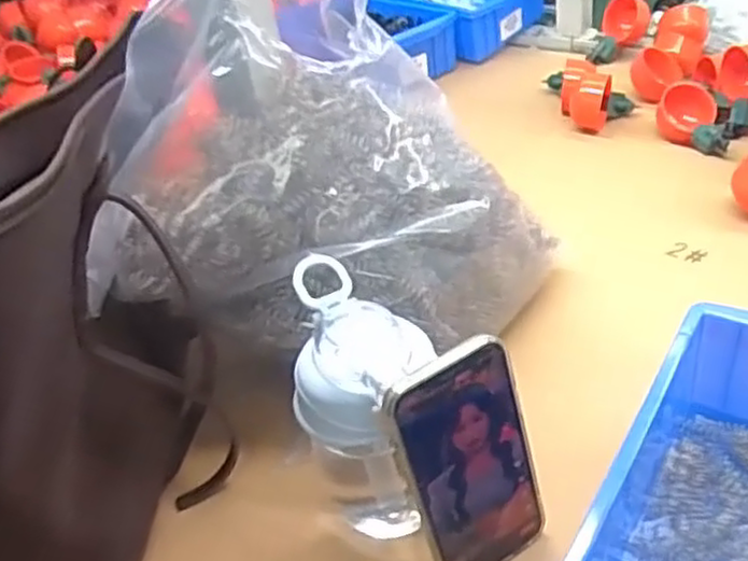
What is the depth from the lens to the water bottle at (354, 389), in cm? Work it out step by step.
Edges: (348, 272), (348, 525)
Physical span across the line of sight ≈ 14.8 cm
Span in the image = 525 − 272 = 253 px
Focal length ≈ 770 px
Distance from the camera = focal length × physical span / span in the image = 770 × 14.8 / 253 = 45.0 cm
